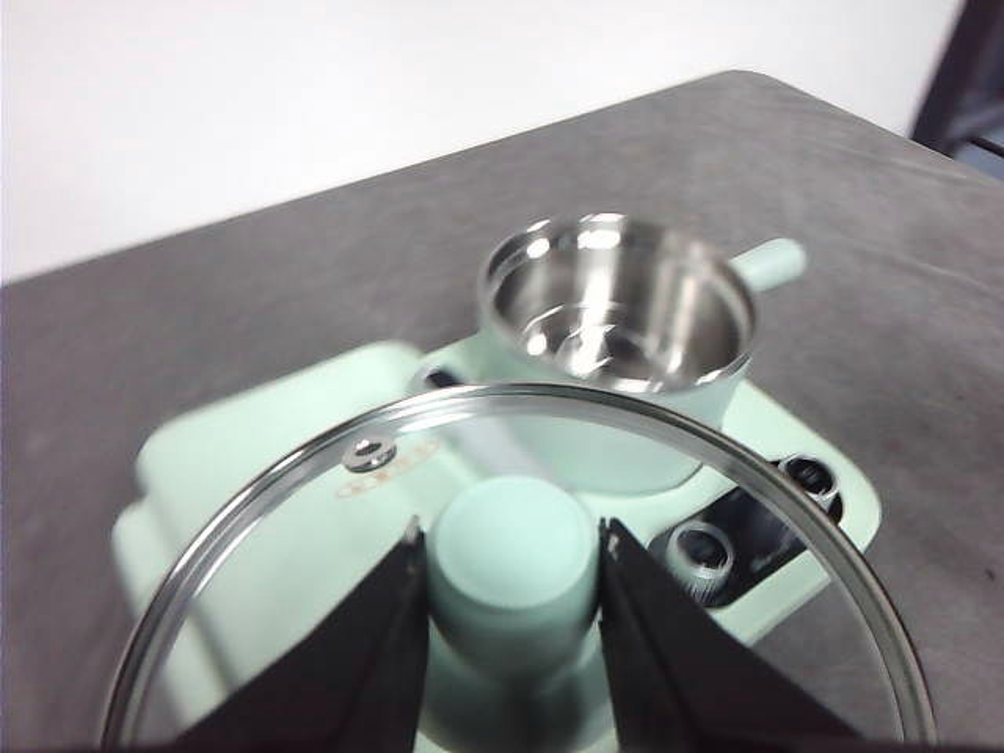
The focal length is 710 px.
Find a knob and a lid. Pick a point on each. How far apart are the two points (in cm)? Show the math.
Knob: at (698, 549), depth: about 35.9 cm
Lid: at (458, 534), depth: about 11.4 cm
Offset across the image: about 11.9 cm
Depth offset = 35.9 - 11.4 = 24.5 cm
Total distance = sqrt(offset across the image^2 + depth offset^2) = sqrt(11.9^2 + 24.5^2) = 27.2 cm
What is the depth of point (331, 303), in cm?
59.2
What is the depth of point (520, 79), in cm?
78.4
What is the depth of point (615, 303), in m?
0.470
